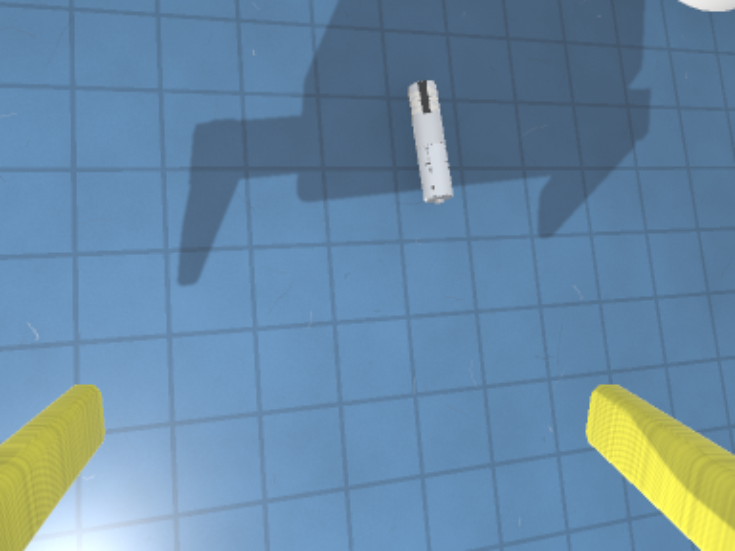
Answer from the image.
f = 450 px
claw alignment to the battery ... Right by 0.04 meters, up by 0.06 meters.
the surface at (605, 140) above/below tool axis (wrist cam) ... Up by 0.06 meters.
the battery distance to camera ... 0.16 meters.
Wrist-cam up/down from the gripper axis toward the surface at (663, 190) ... Up.
